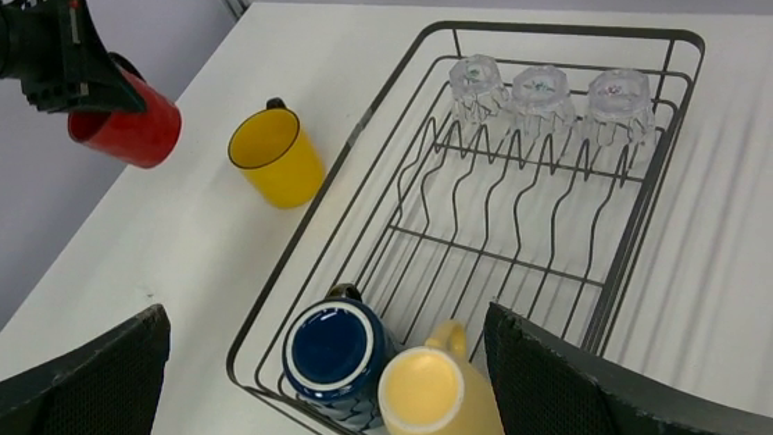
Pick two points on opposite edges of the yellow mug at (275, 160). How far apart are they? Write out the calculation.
Physical size ≈ 7.9 cm
Edges: (252, 183), (305, 134)
Size in pixels = sqrt((305 - 252)^2 + (183 - 134)^2) = 72 px
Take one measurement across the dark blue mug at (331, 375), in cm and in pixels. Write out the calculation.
Physical size ≈ 8.0 cm
Edges: (301, 399), (388, 332)
Size in pixels = sqrt((388 - 301)^2 + (399 - 332)^2) = 110 px
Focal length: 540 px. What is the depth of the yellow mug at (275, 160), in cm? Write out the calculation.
Distance = focal length * physical size / size in pixels = 540 * 7.9 / 72 = 59.2 cm
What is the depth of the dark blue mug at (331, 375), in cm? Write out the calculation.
Distance = focal length * physical size / size in pixels = 540 * 8.0 / 110 = 39.3 cm
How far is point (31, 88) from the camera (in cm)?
45.8
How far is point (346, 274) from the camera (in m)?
0.564
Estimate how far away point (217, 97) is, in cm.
82.0
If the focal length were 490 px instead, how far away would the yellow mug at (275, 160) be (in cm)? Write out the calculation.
Distance = focal length * physical size / size in pixels = 490 * 7.9 / 72 = 53.8 cm
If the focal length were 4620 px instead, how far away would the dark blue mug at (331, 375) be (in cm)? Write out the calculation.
Distance = focal length * physical size / size in pixels = 4620 * 8.0 / 110 = 336.0 cm
